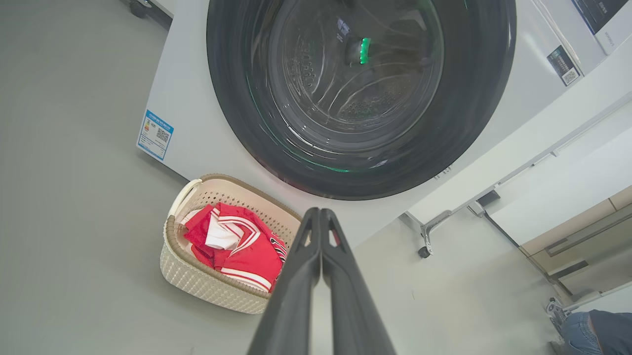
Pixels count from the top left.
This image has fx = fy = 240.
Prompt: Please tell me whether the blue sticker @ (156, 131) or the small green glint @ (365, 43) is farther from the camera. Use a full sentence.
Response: Ranking the blue sticker @ (156, 131) and the small green glint @ (365, 43) by depth, the farther comes out as the blue sticker.

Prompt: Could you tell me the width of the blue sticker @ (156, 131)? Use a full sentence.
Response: From the image, the width of the blue sticker @ (156, 131) is estimated at 6.9 cm.

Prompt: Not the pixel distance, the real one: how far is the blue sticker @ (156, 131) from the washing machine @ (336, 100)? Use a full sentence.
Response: The vector from the blue sticker @ (156, 131) to the washing machine @ (336, 100) has a length of 40.8 cm.

